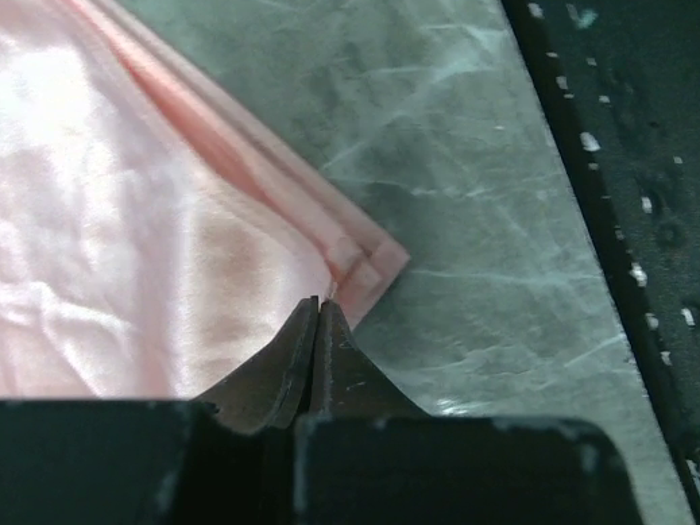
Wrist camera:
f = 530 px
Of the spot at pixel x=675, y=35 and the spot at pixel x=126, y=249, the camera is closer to the spot at pixel x=675, y=35.
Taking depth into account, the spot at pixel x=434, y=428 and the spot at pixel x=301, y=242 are 13.5 centimetres apart.
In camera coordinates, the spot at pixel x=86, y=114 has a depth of 17.8 centimetres.
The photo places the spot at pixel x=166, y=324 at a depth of 18.4 centimetres.
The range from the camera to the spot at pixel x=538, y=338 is 15.5 centimetres.
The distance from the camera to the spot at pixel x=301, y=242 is 16.6 centimetres.
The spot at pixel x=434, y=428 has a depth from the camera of 3.3 centimetres.
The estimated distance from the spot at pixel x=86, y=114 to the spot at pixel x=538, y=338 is 16.5 centimetres.
